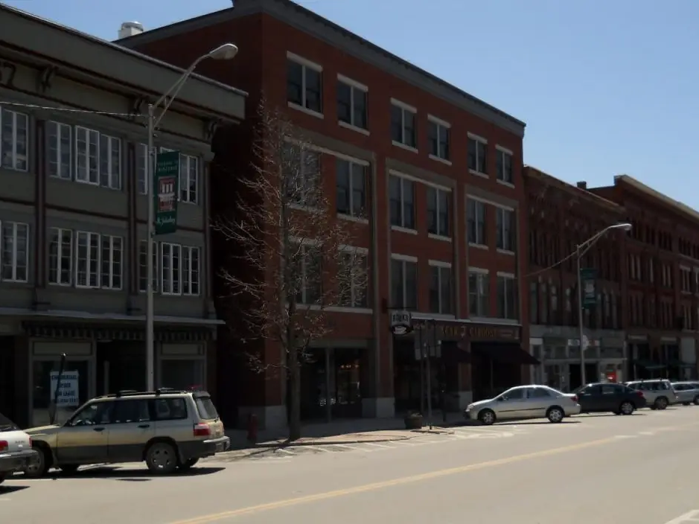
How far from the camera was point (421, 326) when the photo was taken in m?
42.3

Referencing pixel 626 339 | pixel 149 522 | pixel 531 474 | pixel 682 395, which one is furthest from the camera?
pixel 626 339

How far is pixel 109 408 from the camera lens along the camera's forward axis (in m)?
20.8

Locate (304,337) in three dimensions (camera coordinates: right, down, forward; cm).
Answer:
(-145, 246, 3187)

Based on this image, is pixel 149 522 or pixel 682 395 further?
pixel 682 395

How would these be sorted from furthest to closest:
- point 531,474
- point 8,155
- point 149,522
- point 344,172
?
1. point 344,172
2. point 8,155
3. point 531,474
4. point 149,522

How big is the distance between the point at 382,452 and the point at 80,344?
30.8 ft

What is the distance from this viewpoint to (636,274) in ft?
248

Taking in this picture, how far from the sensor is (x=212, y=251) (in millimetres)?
35382

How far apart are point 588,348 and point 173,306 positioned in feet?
131

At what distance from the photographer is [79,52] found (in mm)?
27978

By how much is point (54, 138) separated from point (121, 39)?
13.6 metres

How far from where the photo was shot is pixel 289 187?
3208 cm

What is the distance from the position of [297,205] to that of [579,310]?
25132 mm

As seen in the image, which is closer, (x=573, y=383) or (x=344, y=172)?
(x=344, y=172)

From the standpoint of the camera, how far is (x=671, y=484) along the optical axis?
16809 mm

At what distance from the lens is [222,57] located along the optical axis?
23829 millimetres

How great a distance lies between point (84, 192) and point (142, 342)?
5256mm

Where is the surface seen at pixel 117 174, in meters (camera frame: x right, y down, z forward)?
(-7.08, -2.68, 29.90)

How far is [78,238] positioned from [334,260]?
9.03 meters

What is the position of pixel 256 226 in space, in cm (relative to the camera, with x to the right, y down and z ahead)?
(-322, -123, 3389)

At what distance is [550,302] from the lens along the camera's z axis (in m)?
59.7

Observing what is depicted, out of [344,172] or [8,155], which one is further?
[344,172]
